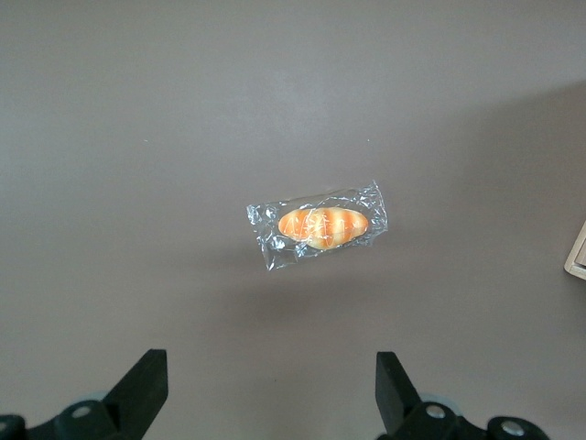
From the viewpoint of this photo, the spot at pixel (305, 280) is 0.548 m away.
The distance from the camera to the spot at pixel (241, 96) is 0.514 m.
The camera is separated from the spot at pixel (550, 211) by 0.541 m.
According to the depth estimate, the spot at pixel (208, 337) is 0.558 m from the camera.
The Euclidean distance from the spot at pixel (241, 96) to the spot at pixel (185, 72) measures 0.086 m.
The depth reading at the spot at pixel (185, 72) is 0.508 m.
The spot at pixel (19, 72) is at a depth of 0.508 m.
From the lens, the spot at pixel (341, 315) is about 0.555 m away.
